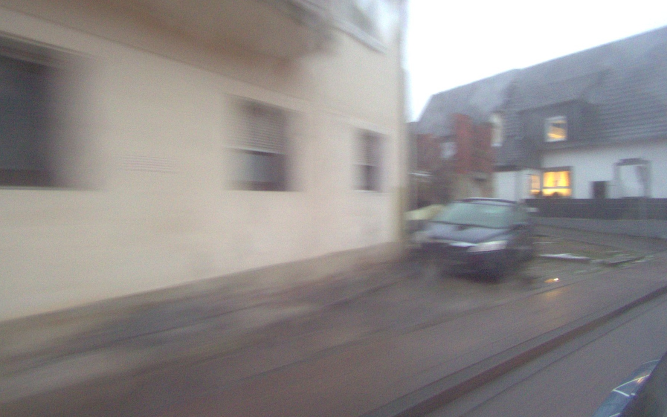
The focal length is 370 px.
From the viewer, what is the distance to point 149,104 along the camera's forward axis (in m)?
3.88

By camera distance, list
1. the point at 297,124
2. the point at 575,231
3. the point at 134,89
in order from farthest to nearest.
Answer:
1. the point at 575,231
2. the point at 297,124
3. the point at 134,89

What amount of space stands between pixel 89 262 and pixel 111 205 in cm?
55

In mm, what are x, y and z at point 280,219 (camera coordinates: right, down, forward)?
(-792, 163, 5516)

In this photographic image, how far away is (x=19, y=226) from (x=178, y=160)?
1592 mm

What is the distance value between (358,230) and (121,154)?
4.45 m

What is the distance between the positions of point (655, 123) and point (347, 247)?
1695cm

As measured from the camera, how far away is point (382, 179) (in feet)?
27.1

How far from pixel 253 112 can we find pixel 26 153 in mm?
2759

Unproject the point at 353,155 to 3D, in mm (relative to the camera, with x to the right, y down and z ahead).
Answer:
(381, -964, 7072)

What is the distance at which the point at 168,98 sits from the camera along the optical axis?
4073 millimetres

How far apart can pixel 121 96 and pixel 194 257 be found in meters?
1.82

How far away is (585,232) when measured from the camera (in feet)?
48.4

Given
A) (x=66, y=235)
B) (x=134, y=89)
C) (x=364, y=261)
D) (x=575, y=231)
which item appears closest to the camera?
(x=66, y=235)

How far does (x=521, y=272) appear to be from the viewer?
7820mm

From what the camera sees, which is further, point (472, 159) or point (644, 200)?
point (644, 200)

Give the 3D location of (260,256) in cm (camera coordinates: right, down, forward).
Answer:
(-102, 64, 518)

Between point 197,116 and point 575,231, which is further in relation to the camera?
point 575,231

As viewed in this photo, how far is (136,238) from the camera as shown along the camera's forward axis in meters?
3.77

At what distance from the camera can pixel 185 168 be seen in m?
4.28

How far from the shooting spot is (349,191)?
6.97 m

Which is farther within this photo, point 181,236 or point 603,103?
point 603,103

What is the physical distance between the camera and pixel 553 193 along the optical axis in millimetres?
19574
